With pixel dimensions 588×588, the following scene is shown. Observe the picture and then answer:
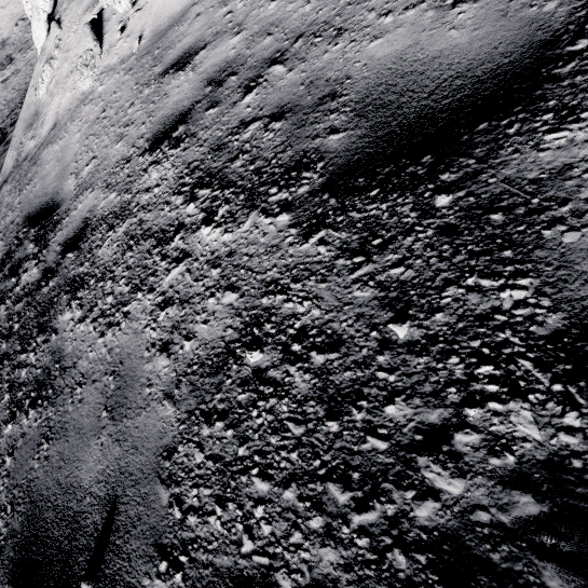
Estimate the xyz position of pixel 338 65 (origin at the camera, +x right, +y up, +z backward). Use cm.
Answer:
(25, 129, -195)

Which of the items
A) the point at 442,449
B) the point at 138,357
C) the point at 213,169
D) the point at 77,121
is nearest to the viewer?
the point at 442,449

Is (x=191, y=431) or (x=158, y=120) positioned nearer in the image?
(x=191, y=431)

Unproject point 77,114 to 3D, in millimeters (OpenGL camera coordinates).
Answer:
(-3044, 2512, -4835)

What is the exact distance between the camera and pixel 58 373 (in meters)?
2.38

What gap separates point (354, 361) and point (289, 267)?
0.54 metres

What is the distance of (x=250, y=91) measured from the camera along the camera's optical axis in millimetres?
2367

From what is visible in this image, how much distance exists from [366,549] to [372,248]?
973 mm

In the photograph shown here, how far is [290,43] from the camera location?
2340mm

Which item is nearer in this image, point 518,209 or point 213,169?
point 518,209

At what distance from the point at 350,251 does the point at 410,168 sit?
0.42 metres

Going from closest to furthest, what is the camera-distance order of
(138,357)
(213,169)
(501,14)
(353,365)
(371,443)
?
(371,443)
(353,365)
(501,14)
(138,357)
(213,169)

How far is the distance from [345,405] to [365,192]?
0.88 m

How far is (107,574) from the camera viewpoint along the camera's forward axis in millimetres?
1440

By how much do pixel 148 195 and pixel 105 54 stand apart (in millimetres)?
3787

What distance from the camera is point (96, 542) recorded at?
155 centimetres

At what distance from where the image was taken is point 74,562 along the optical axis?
61.8 inches

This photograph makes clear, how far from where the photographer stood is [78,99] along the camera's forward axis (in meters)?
5.29

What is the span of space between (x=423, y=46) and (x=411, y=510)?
1929 millimetres

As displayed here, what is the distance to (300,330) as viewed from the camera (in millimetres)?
1373

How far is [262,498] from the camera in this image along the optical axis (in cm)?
120

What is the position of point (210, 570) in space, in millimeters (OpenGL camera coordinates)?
(-288, -957, -1196)

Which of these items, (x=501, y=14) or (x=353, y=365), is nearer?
(x=353, y=365)
